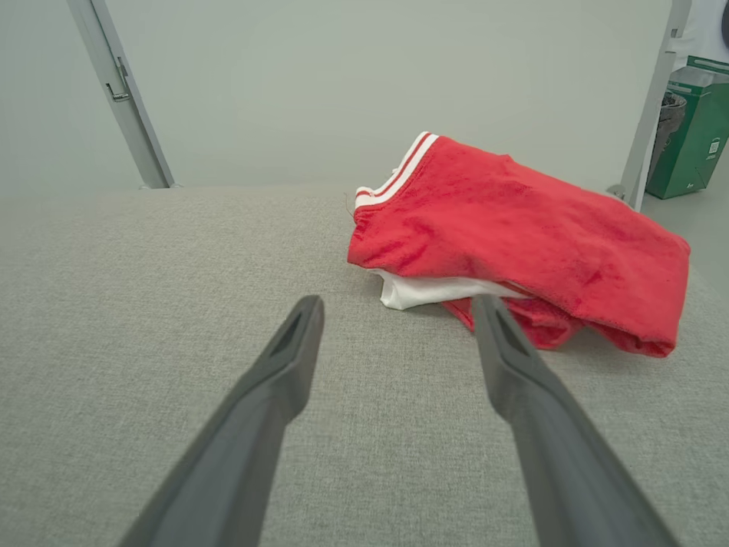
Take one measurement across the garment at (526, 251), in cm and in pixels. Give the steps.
Real span ≈ 20.3 cm
Endpoints: (354, 205), (685, 295)
Span in the image = √((685 − 354)² + (295 − 205)²) = 343 px
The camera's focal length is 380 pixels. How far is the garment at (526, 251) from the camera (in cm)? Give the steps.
Distance from the camera = focal length × real span ÷ span in the image = 380 × 20.3 ÷ 343 = 22.5 cm
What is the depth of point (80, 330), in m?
0.258
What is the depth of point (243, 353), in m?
0.233
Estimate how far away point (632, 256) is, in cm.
21.8
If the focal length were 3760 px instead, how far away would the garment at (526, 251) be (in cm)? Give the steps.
Distance from the camera = focal length × real span ÷ span in the image = 3760 × 20.3 ÷ 343 = 222.5 cm
